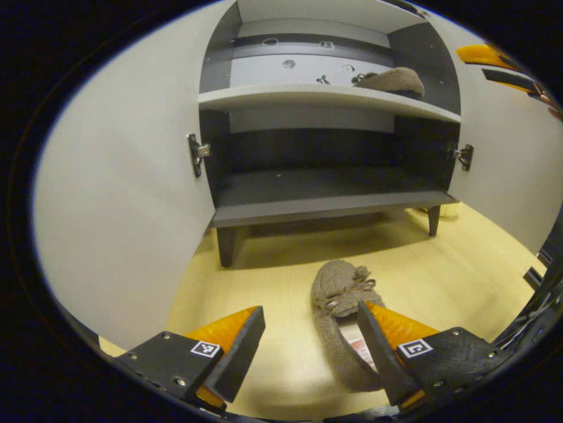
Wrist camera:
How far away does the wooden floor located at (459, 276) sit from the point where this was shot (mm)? 223 millimetres from the camera.
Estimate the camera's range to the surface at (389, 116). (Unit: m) Depth: 0.450 metres.
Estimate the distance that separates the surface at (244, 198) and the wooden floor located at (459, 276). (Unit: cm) roughly 45.8 centimetres
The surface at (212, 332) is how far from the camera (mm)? It's about 95 millimetres away.
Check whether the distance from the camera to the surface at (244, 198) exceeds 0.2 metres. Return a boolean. true
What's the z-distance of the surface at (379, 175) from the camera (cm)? I'd estimate 39.5 centimetres.
